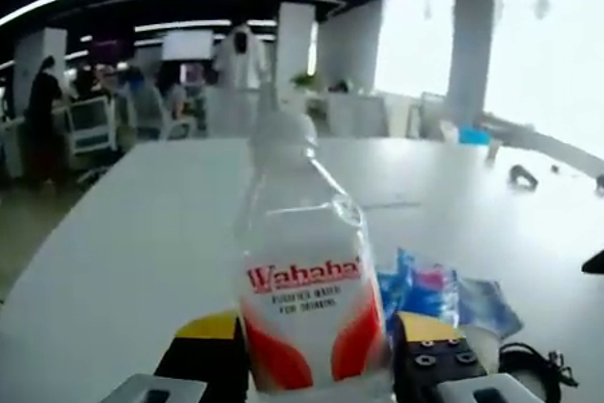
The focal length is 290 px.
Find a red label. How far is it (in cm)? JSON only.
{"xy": [268, 279], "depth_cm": 8.7}
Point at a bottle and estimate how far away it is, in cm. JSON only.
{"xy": [310, 300], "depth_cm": 8.5}
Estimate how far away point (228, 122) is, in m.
1.512
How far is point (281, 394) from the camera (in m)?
0.078
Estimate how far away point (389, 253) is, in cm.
41.2
